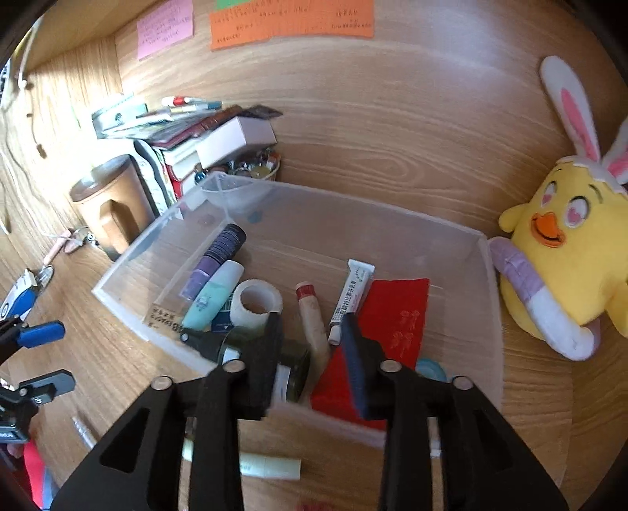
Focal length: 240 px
Between the spot at (264, 57) and the spot at (250, 410), which is at greater depth?
spot at (264, 57)
Say which is nearer to the lens: the spot at (427, 370) or the spot at (391, 275).
spot at (427, 370)
From the camera, how far is the spot at (431, 218) (cm)? No need to be exact. Leave out the unit.
17
Straight-line distance, the spot at (264, 57) to the spot at (431, 218) (cm)? No need to be exact. Leave out the unit.
26
Find the distance between the spot at (334, 129) and the camera. Answer in cm. No need to be exact. Leave out the unit.
25
